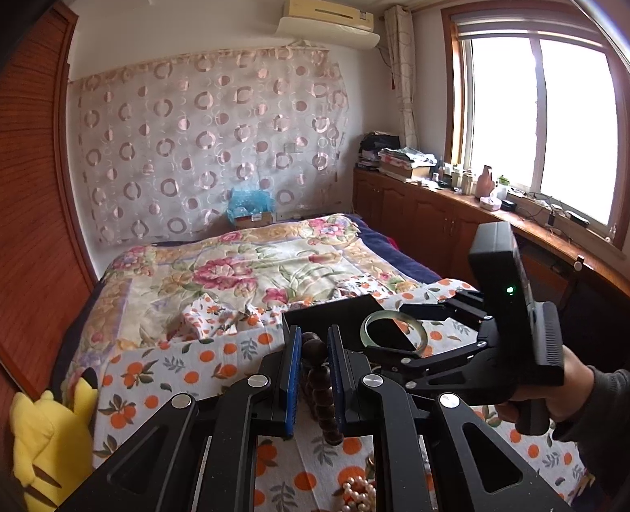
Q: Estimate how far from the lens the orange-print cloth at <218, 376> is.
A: 273 mm
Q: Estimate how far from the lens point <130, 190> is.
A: 1508 mm
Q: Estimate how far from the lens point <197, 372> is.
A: 274 mm
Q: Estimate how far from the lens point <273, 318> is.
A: 750 mm
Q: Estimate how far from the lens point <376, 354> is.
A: 199 mm
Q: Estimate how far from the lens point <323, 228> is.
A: 1433 mm
